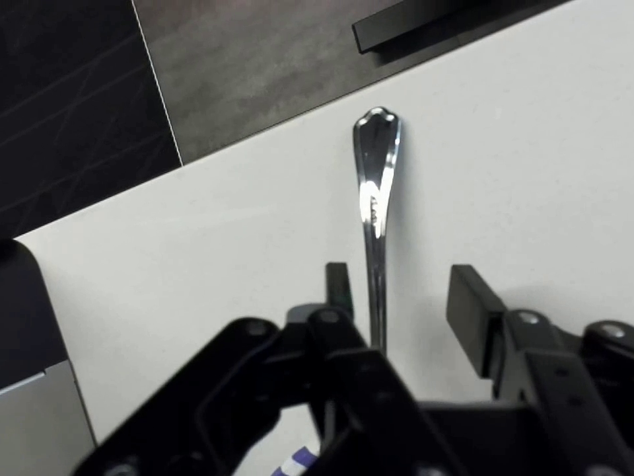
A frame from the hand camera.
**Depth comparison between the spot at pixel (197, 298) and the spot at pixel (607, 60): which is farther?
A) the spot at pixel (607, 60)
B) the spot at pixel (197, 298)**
B

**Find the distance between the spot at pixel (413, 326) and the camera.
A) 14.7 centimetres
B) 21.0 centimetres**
B

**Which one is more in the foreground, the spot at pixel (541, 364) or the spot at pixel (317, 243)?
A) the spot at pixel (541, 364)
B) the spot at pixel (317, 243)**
A

